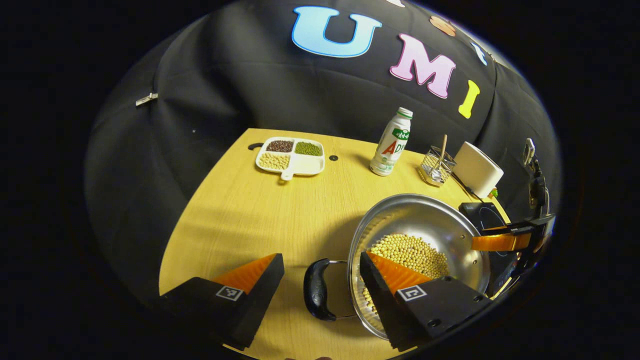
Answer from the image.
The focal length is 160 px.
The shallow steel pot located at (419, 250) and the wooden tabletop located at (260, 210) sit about 29.4 cm from each other.
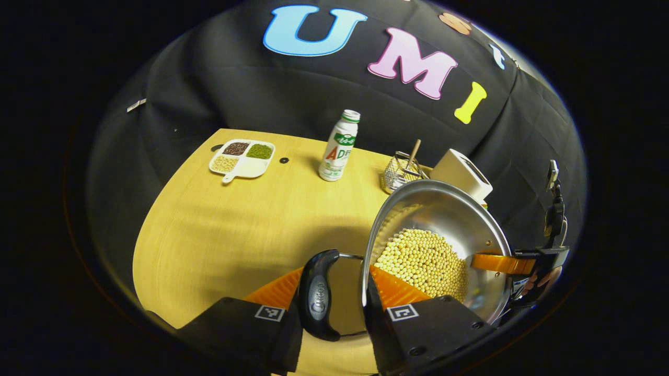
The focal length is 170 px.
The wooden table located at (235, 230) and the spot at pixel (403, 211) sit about 28.5 cm from each other.
